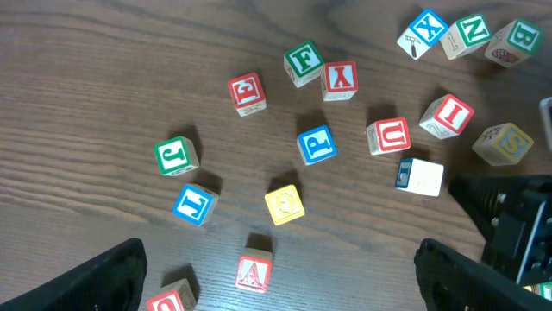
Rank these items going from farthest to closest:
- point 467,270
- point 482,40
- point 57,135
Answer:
point 57,135
point 482,40
point 467,270

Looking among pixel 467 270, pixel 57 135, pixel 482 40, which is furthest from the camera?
pixel 57 135

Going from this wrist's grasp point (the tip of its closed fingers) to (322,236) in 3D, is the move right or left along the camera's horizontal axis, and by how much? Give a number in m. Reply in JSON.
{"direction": "right", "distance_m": 0.047}

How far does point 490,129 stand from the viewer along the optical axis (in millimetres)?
289

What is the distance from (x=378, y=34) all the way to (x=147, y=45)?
25.6cm

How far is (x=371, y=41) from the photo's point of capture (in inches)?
12.08

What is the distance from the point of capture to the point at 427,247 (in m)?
0.087

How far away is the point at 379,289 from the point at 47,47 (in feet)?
1.452

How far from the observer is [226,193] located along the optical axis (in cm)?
29.3

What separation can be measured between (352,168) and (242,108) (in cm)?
12.8

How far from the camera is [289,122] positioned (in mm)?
299

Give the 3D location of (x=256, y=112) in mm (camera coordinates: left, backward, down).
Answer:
(23, -300, -46)

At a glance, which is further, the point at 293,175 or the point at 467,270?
the point at 293,175

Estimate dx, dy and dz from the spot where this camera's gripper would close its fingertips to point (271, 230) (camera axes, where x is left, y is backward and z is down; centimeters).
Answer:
(0.6, -19.4, 4.3)

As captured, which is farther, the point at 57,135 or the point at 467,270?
the point at 57,135

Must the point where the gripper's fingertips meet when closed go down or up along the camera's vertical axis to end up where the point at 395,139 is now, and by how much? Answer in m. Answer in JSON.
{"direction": "up", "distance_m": 0.049}

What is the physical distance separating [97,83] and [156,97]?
0.068 m

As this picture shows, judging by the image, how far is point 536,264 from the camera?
0.182 meters

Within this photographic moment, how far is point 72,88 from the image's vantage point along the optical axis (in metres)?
0.304

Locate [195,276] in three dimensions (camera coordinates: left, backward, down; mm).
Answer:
(84, -285, 123)

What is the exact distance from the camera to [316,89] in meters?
0.302

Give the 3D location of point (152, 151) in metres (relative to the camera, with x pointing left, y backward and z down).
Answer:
(0.133, -0.297, -0.005)

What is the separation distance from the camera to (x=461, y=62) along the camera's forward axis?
0.304 metres

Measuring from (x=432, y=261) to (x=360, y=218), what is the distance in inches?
8.37

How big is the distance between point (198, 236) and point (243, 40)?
216 mm

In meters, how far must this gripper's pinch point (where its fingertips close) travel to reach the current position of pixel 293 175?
0.200
